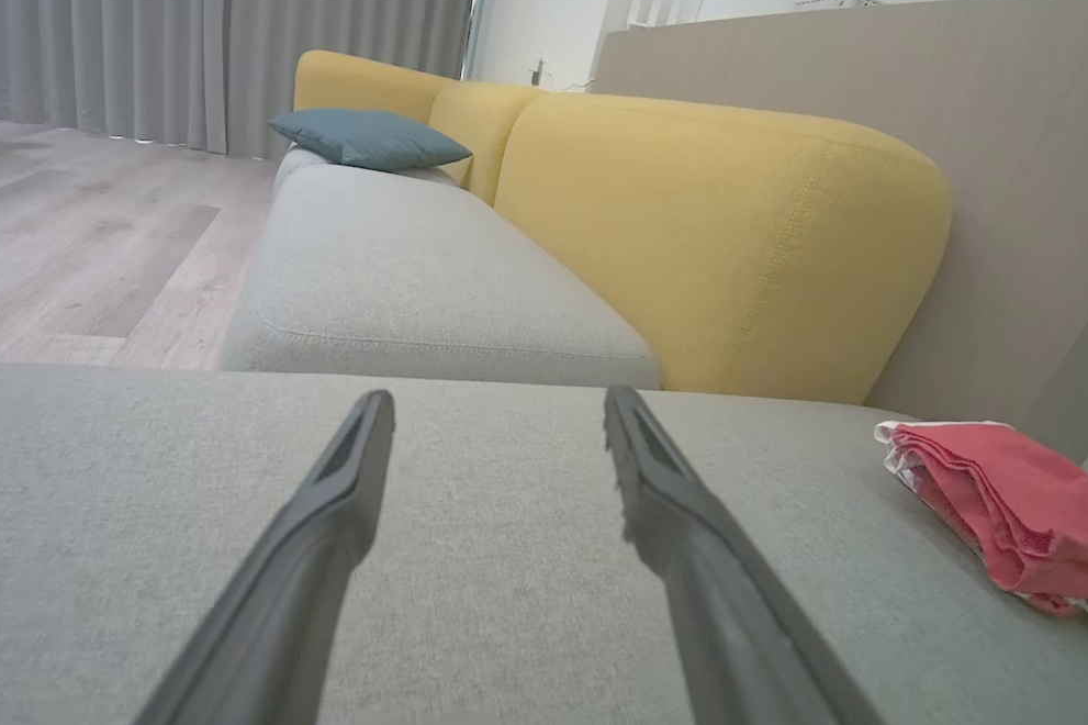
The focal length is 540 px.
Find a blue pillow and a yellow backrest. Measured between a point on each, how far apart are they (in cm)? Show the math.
Blue pillow: pixel (366, 138), depth ~ 157.3 cm
Yellow backrest: pixel (746, 223), depth ~ 68.0 cm
Offset across the image ~ 84.5 cm
Depth offset = 157.3 - 68.0 = 89.3 cm
Straight-line distance = sqrt(offset across the image**2 + depth offset**2) = sqrt(84.5**2 + 89.3**2) = 122.9 cm
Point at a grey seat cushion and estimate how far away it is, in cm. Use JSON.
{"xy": [400, 287], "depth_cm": 68.6}
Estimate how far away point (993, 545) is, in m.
0.338
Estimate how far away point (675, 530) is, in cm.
7.3
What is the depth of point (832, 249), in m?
0.646
